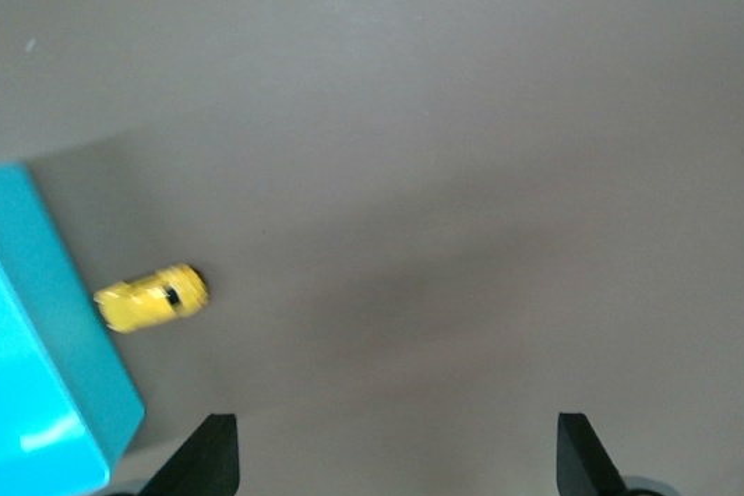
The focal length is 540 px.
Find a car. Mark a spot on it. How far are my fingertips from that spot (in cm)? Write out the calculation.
Where the fingertips would meet: at (398, 423), depth ≈ 16.4 cm
Car: at (150, 298), depth ≈ 53.6 cm
Forward = object depth − fingertip depth = 53.6 − 16.4 = 37.2 cm
Right of the fingertips ≈ -27.2 cm
Down from the fingertips ≈ 1.7 cm
Distance = √(forward² + right² + down²) = √(37.2² + (-27.2)² + 1.7²) = 46.1 cm
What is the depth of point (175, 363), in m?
0.588
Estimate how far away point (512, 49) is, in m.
0.532
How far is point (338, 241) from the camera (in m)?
0.567
